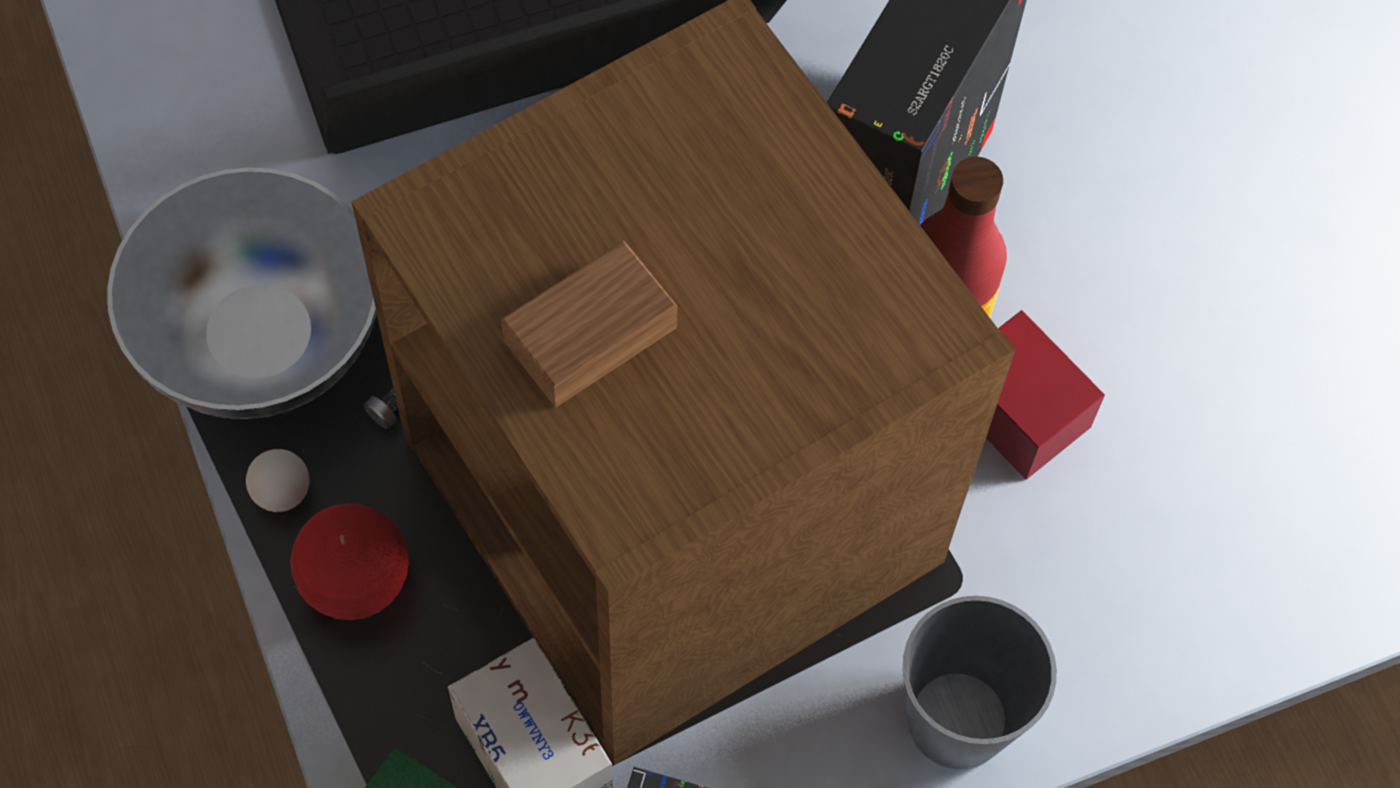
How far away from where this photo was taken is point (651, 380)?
124.4 centimetres

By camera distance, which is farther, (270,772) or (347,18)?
(270,772)

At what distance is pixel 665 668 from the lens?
4.513 ft

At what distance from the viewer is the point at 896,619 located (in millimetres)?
1534

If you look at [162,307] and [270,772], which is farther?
[270,772]

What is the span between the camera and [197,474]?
2.312 meters

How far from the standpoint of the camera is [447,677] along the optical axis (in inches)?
59.52

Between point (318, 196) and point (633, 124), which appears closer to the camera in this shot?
point (633, 124)

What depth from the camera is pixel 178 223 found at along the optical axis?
1.588 metres

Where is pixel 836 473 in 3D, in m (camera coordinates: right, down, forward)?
(0.071, 0.041, 1.254)

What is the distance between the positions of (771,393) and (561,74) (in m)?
0.470

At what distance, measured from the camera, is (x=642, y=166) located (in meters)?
1.295

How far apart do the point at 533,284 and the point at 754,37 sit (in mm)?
193

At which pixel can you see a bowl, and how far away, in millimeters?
(242, 293), 1612 millimeters

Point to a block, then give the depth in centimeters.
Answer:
(589, 323), 122.5 centimeters

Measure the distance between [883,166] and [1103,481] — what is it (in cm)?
27.4

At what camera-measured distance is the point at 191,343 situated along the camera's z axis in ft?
5.229

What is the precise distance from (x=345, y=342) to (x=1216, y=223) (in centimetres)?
59.6

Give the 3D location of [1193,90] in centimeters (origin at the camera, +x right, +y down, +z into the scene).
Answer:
(34.7, -21.3, 169.9)
